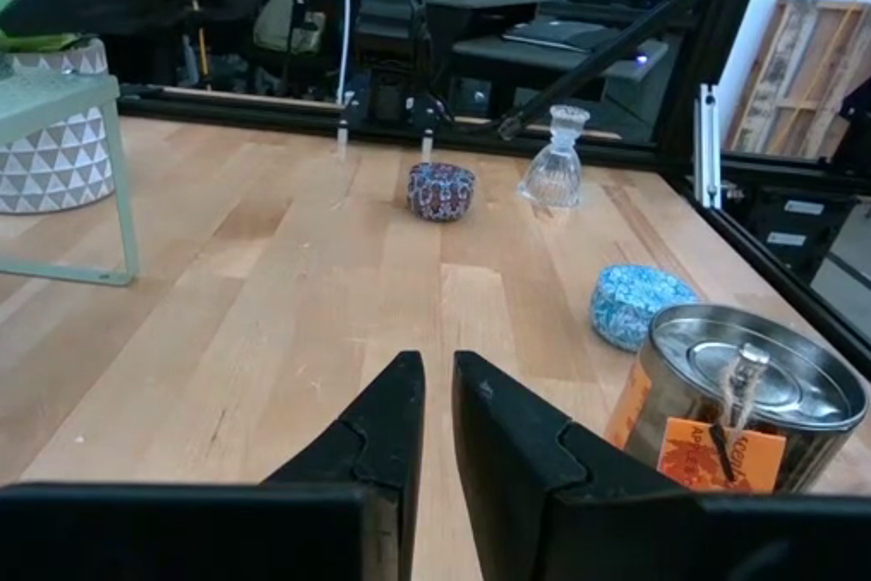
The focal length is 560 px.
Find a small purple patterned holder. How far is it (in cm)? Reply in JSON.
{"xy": [439, 180], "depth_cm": 50.8}
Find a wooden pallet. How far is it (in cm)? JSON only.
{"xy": [786, 125], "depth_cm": 344.8}
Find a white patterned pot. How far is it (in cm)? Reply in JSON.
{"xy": [43, 175], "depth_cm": 45.5}
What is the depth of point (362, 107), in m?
0.737
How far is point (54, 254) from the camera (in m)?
0.420
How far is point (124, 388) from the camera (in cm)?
30.4
